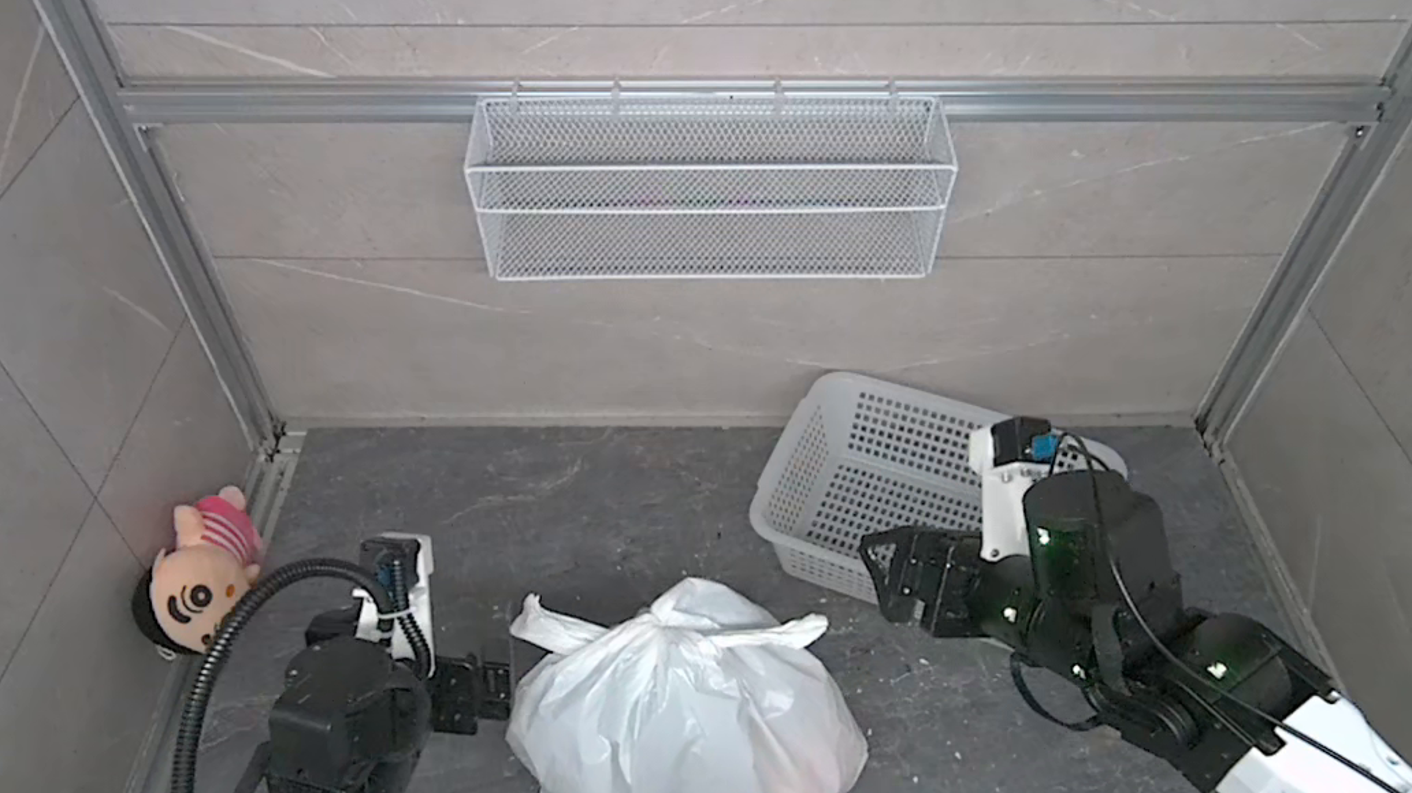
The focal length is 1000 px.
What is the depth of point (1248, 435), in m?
1.25
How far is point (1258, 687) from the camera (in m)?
0.50
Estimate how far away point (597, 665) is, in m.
0.77
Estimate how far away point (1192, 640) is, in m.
0.53
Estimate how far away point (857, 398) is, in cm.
114.1
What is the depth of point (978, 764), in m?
0.95
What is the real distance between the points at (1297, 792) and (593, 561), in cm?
75.4
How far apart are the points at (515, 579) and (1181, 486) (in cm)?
78.9
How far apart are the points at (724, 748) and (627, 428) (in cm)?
56.5
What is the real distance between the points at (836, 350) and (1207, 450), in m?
0.50
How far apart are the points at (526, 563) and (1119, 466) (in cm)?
64.9
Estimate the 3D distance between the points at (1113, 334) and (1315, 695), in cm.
77.3
